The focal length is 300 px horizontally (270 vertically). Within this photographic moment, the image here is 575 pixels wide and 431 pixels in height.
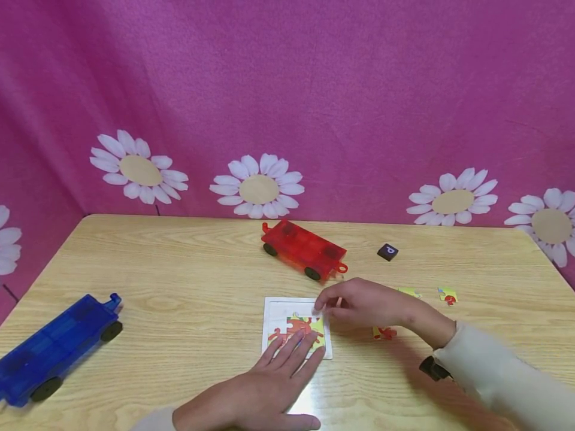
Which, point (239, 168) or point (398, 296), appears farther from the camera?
point (239, 168)

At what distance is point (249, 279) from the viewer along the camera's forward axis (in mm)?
554

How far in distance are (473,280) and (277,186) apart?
1.395 feet

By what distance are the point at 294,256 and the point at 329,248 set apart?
0.227 feet

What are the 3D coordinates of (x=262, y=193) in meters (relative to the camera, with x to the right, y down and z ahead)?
(-0.050, -0.050, 0.610)

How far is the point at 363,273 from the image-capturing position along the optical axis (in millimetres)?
581

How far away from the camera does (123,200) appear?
24.99 inches

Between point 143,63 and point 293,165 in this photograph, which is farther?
point 293,165

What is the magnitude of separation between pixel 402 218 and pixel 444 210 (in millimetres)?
85

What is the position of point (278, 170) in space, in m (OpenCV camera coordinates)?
(-0.017, -0.094, 0.570)

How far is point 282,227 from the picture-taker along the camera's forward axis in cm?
60.8

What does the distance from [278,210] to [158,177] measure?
250mm

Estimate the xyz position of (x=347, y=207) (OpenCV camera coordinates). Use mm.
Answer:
(128, -20, 644)

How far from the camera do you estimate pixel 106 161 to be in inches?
21.93

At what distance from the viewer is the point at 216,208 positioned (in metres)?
0.643

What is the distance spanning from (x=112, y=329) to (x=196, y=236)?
23.6 centimetres

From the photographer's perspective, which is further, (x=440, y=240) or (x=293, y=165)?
(x=440, y=240)

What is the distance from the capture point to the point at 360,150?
0.535 meters

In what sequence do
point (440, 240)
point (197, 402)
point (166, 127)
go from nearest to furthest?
point (197, 402) < point (166, 127) < point (440, 240)

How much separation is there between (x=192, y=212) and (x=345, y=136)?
0.371 m

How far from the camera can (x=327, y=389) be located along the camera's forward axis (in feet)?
1.400

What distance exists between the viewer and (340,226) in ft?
2.178

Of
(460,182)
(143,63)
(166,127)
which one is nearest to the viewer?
(143,63)
